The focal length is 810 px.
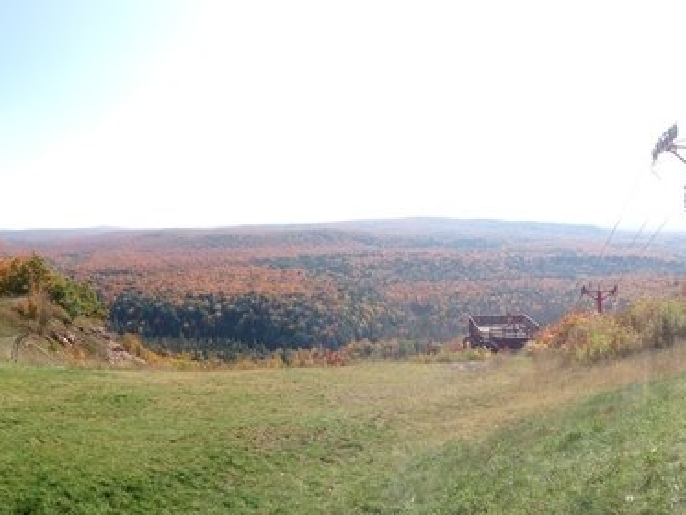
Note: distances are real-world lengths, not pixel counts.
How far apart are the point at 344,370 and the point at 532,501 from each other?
23105mm

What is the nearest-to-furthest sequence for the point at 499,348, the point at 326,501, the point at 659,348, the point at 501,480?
the point at 501,480
the point at 326,501
the point at 659,348
the point at 499,348

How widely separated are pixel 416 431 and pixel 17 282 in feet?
185

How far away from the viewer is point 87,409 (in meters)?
20.2

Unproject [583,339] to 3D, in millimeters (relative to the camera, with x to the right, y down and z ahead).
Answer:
(7958, 2696, 26293)

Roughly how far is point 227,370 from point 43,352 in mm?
14634

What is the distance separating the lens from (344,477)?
13.0 metres

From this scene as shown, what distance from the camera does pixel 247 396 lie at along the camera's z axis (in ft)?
72.7

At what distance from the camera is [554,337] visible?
36.2 metres

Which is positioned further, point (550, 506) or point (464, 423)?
point (464, 423)

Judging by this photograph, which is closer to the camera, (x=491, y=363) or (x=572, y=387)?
(x=572, y=387)

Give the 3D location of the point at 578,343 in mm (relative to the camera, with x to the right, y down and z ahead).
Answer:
(7731, 2801, 26148)

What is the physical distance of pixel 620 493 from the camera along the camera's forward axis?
6.93m

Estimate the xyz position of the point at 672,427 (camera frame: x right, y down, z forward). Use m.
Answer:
(3.45, 1.78, 8.31)

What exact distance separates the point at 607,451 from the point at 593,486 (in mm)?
1236

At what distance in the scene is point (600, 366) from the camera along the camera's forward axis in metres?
21.2

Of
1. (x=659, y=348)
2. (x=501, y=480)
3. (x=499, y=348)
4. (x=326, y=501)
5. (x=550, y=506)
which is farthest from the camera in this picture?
(x=499, y=348)

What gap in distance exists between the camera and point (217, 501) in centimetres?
1246

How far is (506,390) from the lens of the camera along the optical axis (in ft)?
67.8

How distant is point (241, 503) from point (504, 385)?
459 inches

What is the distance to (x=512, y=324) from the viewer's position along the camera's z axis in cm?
6218

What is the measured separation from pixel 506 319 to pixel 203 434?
50.4 meters
